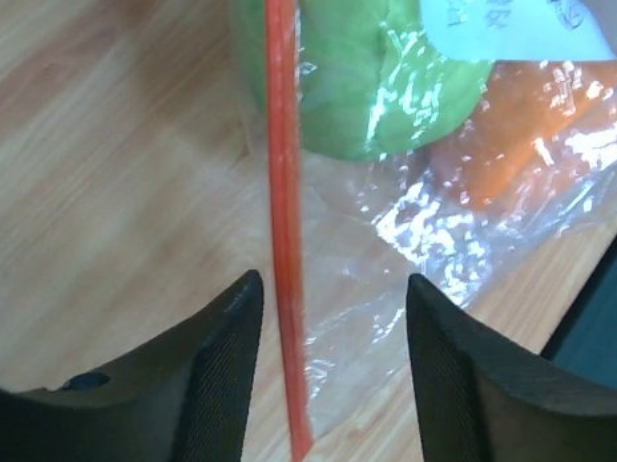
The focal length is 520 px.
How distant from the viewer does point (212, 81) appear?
197 millimetres

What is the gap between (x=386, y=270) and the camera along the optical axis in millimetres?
237

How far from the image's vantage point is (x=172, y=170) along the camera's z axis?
0.19 meters

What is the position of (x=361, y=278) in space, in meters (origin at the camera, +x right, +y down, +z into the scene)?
(0.024, 0.021, 0.232)

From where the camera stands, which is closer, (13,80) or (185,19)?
(13,80)

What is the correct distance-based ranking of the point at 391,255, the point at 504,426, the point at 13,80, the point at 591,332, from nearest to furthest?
the point at 504,426
the point at 13,80
the point at 391,255
the point at 591,332

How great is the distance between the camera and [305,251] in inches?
8.61

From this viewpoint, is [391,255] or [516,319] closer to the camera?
[391,255]

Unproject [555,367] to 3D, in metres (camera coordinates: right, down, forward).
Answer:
(0.041, 0.023, 0.084)

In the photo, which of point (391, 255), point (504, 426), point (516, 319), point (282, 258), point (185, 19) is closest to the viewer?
point (504, 426)

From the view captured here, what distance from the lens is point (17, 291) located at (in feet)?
0.58

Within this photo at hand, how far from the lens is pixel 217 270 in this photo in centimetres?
20.5

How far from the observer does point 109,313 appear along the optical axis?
19.0 cm

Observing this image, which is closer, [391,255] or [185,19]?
[185,19]

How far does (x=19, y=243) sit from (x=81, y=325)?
3.5 cm

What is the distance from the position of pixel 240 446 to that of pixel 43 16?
5.84 inches

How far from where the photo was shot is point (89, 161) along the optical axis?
7.18 inches

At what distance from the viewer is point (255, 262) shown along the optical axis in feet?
0.69

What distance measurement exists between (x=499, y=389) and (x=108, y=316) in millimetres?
155

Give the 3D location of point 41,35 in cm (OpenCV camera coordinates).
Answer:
(-8.7, -6.4, 17.2)

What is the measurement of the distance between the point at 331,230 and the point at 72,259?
0.10 m

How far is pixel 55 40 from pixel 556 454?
0.608ft

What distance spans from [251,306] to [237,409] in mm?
26
